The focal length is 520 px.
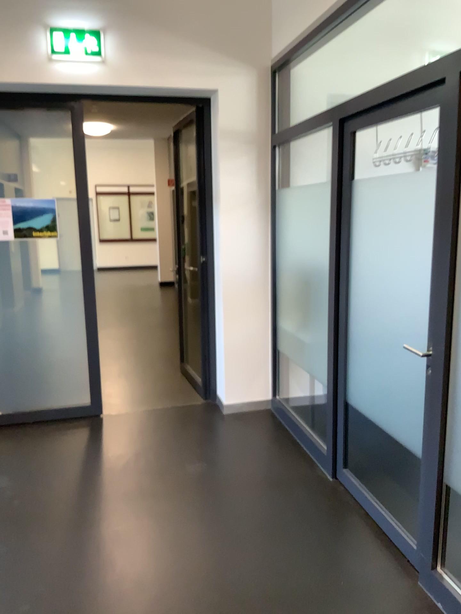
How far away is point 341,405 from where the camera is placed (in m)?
3.00

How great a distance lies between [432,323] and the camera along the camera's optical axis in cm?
201

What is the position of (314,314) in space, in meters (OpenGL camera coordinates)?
(0.62, -0.10, -3.74)

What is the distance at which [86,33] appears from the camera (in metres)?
3.43

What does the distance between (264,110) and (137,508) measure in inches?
111

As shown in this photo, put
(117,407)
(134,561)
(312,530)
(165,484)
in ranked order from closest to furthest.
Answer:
(134,561), (312,530), (165,484), (117,407)

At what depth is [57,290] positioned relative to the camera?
3945mm

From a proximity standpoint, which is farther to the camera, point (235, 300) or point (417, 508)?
point (235, 300)

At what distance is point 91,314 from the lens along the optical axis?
3930 millimetres

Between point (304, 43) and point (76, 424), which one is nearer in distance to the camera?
point (304, 43)

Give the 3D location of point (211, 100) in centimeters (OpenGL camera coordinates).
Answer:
(-13, 146, -377)

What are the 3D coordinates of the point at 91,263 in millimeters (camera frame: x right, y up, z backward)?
(-1056, 279, -3936)

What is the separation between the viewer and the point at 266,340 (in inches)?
161

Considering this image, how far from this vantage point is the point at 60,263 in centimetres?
392

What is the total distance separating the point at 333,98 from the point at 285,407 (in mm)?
2305

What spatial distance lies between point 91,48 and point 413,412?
3.01m

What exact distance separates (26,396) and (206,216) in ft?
6.53

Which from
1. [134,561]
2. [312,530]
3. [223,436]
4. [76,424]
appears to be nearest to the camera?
[134,561]

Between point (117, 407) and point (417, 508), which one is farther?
point (117, 407)

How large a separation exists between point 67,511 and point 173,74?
2869 mm

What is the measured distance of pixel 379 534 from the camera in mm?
2541

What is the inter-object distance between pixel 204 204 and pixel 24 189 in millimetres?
1348

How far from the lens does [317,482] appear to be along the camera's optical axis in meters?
3.06
